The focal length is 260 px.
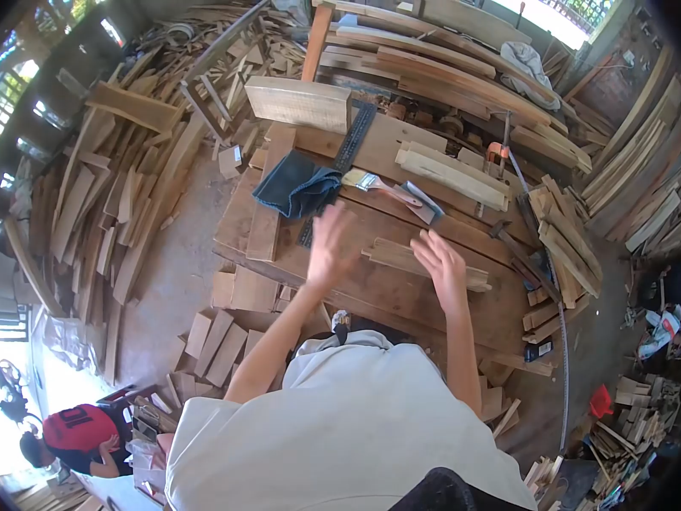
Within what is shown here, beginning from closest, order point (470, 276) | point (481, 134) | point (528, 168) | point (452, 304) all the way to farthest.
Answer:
1. point (452, 304)
2. point (470, 276)
3. point (528, 168)
4. point (481, 134)

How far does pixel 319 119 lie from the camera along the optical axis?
59.3 cm

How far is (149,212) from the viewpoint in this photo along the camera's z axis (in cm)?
143.1

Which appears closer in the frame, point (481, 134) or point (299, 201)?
point (299, 201)

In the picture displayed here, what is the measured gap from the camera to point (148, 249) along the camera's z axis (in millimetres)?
1432

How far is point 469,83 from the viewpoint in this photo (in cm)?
65.5

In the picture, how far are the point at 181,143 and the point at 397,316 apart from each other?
6.158 ft

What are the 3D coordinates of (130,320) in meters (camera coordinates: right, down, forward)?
(-1.512, 0.476, 1.392)

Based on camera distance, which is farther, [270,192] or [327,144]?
[327,144]

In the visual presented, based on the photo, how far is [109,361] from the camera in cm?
129.7

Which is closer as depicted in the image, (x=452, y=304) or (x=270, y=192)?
(x=452, y=304)

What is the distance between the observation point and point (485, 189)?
55.0 centimetres

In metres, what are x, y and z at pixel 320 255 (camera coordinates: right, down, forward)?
(-0.037, 0.000, 0.490)

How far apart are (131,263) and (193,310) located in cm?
62.2

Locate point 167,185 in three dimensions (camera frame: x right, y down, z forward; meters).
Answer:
(-1.199, -0.486, 1.488)

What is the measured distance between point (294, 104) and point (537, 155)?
2.793ft

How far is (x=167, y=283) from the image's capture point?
56.91 inches

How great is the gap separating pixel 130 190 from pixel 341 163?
1.657 m

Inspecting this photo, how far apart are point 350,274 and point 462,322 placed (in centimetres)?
26.2

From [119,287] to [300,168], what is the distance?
172.2cm

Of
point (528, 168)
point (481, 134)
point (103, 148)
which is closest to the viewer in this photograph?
point (528, 168)

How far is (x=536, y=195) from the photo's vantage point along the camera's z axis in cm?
54.4

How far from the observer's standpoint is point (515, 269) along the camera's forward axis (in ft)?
1.864
